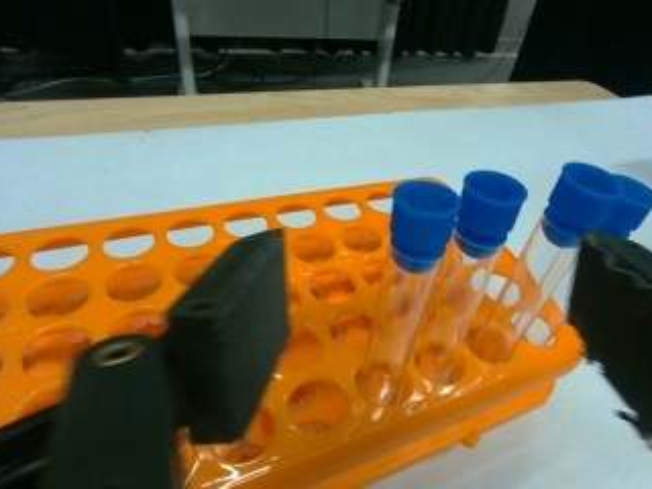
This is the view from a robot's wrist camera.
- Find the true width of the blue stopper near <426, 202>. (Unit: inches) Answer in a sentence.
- A grasp on the blue stopper near <426, 202> requires a jaw opening of about 0.6 inches.
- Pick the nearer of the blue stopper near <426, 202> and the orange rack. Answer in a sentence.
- Of the blue stopper near <426, 202> and the orange rack, the one in front from the camera's view is the blue stopper.
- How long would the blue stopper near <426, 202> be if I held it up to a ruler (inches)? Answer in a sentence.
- In real life, the blue stopper near <426, 202> is about 0.9 inches long.
